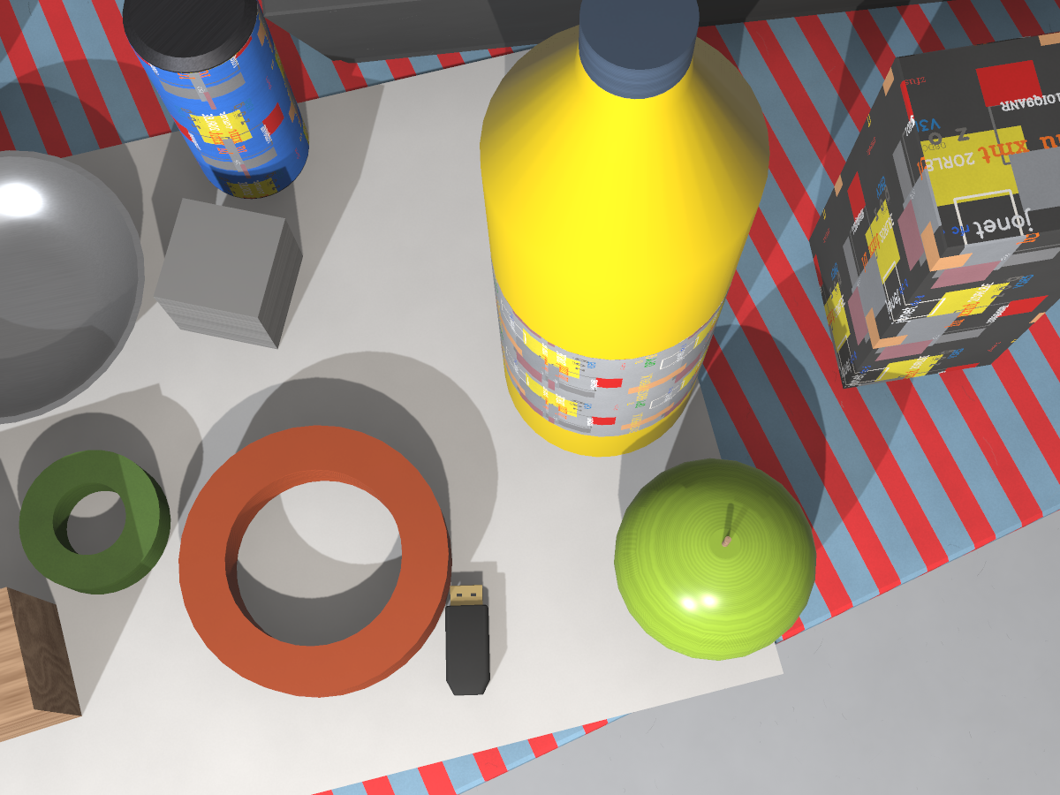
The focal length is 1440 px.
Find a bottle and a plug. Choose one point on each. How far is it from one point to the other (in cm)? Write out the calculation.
Bottle: at (617, 218), depth: about 40.7 cm
Plug: at (467, 641), depth: about 62.0 cm
Offset across the image: about 16.4 cm
Depth offset = 62.0 - 40.7 = 21.3 cm
Distance = sqrt(offset across the image^2 + depth offset^2) = sqrt(16.4^2 + 21.3^2) = 26.9 cm
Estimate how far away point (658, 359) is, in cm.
50.9
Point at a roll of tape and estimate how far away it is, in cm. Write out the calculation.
Pixel: (56, 508)
Edges: (34, 482), (156, 563)
Apparent size = sqrt((156 - 34)^2 + (563 - 482)^2) = 146 px
Physical size: about 6.4 cm
Distance = focal length * physical size / apparent size = 1440 * 6.4 / 146 = 63.1 cm
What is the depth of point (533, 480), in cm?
64.8
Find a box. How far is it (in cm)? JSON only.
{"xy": [946, 213], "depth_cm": 48.9}
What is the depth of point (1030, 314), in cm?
58.6
